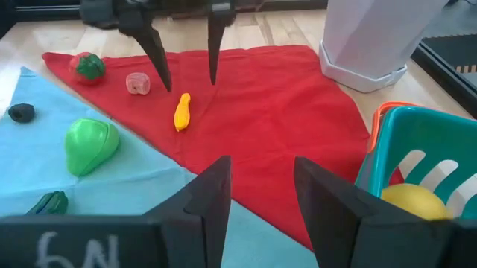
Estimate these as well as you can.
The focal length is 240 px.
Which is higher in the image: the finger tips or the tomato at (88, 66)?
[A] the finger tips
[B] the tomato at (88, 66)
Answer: B
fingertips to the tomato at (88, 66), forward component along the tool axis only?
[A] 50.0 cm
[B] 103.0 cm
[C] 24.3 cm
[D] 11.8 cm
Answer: C
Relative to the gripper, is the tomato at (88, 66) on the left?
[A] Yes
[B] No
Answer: A
